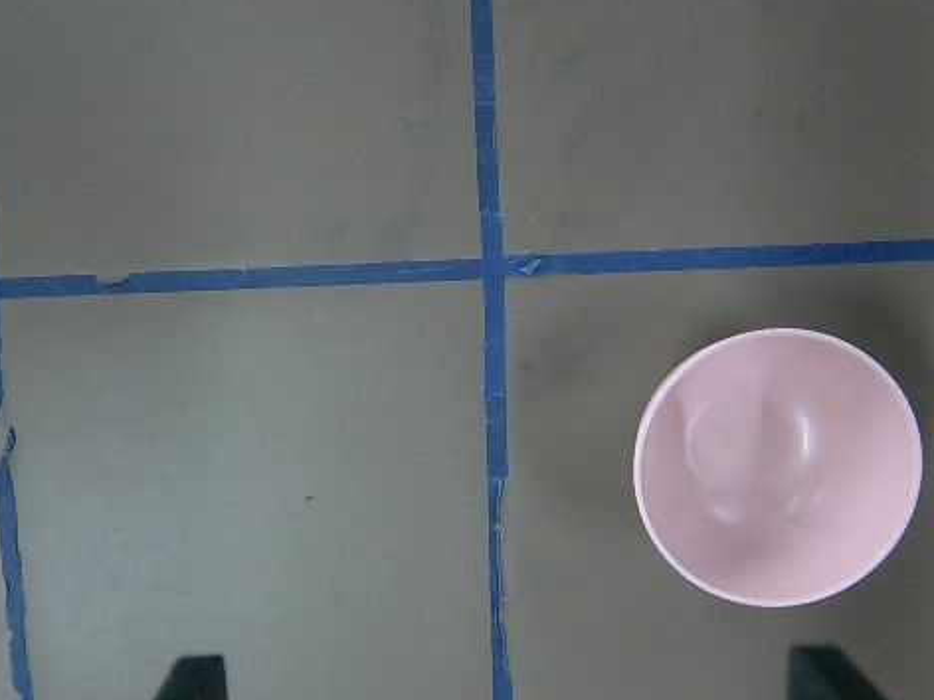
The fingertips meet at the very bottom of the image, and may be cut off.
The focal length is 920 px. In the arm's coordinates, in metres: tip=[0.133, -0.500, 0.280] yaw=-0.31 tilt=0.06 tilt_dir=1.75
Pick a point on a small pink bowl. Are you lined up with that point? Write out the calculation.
Small pink bowl: at (778, 445)
Going straight down, the gripper lands at: (480, 430)
Gap right in the picture ≈ 0.141 m
Gap up in the picture ≈ -0.011 m
Picture right, in the arm's axes = (cos(yaw), sin(yaw)) = (cos(-0.31), sin(-0.31)) = (0.952, -0.305)
Picture up, in the arm's axes = (-sin(yaw), cos(yaw)) = (0.305, 0.952)
Move = gap right · picture right + gap up · picture up = 0.141 · (0.952, -0.305) + (-0.011) · (0.305, 0.952) = (0.131, -0.053) m
Target = tip + move = (0.133, -0.500) + (0.131, -0.053) = (0.264, -0.553) m
Length of the move = √(0.131² + (-0.053)²) = 0.141 m
Lined up (within 0.02 m)? 0.141 ≥ 0.02, so no
